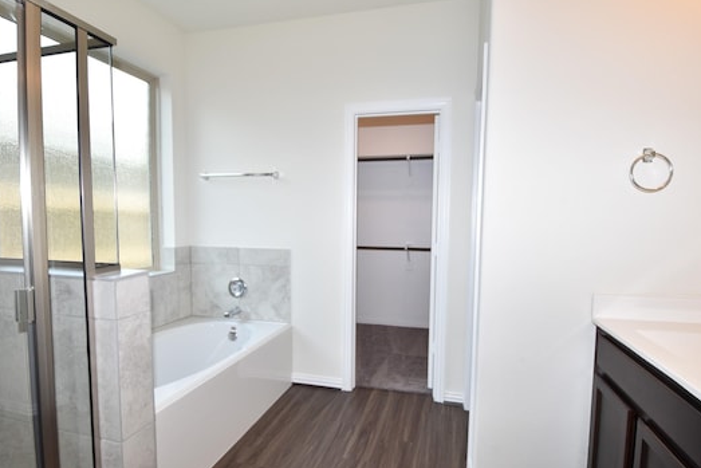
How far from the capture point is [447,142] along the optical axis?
231 centimetres

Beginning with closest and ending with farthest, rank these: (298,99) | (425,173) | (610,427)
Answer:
(610,427)
(298,99)
(425,173)

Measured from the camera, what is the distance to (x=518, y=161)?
144 centimetres

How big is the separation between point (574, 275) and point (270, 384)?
6.43 ft

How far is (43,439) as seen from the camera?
4.55ft

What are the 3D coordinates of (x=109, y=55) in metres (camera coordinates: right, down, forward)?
(-1.04, -0.77, 1.49)

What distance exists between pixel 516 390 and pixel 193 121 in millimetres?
2858

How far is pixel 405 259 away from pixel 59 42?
11.1ft

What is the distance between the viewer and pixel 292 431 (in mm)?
2134

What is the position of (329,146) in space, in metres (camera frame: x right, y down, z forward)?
(-0.16, -0.65, 2.54)

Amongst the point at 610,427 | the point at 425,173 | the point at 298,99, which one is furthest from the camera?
the point at 425,173

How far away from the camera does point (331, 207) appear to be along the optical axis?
101 inches

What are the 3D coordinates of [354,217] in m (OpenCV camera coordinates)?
(0.03, -0.12, 2.53)

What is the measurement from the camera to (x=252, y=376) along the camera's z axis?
7.22 feet

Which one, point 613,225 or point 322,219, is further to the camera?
point 322,219

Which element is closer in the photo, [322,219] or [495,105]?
[495,105]

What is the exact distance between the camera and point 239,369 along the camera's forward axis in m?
2.06

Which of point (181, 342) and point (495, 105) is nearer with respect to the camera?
point (495, 105)

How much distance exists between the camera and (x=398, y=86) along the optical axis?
239 cm

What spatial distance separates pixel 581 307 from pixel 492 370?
46 centimetres

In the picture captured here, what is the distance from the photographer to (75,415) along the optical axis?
1383mm

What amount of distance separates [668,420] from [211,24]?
334 cm

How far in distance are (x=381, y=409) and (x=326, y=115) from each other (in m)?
2.09
